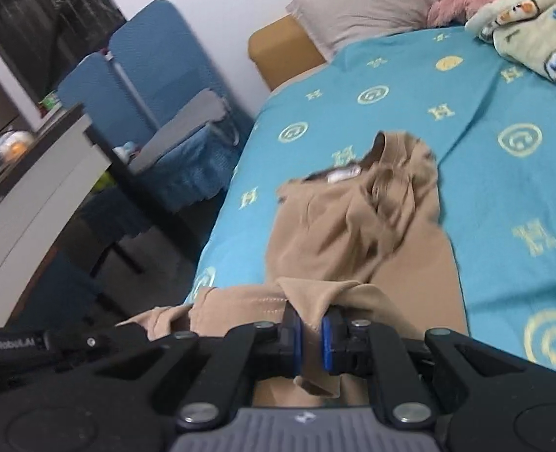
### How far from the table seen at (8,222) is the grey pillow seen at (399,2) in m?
1.16

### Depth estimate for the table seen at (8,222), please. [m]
0.60

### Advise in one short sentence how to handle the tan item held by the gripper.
Grip it by the edge and lift gently so that it doesn't bunch up.

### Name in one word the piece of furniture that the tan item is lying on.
Bed

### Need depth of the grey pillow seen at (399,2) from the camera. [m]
0.89

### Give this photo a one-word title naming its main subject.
Laundry

